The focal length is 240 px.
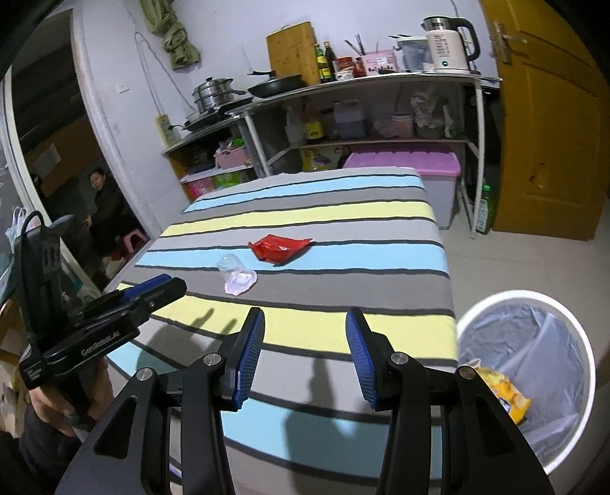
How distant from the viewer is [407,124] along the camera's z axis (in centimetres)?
93.2

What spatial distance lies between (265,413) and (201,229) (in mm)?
398

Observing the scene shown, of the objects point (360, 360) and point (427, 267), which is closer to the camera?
point (360, 360)

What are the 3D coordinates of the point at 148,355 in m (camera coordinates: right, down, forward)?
(-0.202, 0.131, 0.237)

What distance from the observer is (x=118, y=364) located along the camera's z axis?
0.23m

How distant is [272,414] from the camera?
161 mm

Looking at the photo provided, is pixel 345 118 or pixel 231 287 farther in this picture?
pixel 345 118

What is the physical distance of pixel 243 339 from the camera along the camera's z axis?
8.9cm

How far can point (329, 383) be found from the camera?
172 mm

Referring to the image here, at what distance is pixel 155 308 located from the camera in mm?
158

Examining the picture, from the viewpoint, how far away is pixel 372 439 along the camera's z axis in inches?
4.96

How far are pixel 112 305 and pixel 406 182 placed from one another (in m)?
0.47

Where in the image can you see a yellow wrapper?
(503, 394)

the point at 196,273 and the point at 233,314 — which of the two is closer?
the point at 233,314

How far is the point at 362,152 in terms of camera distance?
43.83 inches

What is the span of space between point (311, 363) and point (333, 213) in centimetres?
23.8

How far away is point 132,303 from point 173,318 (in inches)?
6.25

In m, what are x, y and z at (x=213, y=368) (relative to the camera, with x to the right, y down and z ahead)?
(-0.031, 0.039, 0.071)
